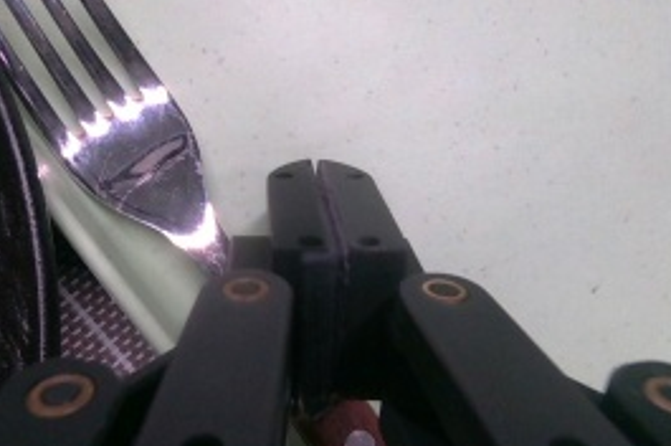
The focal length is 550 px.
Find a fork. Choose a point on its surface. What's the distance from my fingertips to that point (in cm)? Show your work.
Where the fingertips would meet: pixel (300, 237), depth ≈ 10.8 cm
Fork: pixel (127, 150), depth ≈ 10.3 cm
Forward = object depth - fingertip depth = 10.3 - 10.8 = -0.5 cm
Right of the fingertips ≈ -3.2 cm
Down from the fingertips ≈ -1.6 cm
Total distance = √(forward² + right² + down²) = √((-0.5)² + (-3.2)² + (-1.6)²) = 3.6 cm
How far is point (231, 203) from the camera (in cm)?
10.6
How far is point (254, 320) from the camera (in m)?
0.073
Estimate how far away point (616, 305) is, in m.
0.117
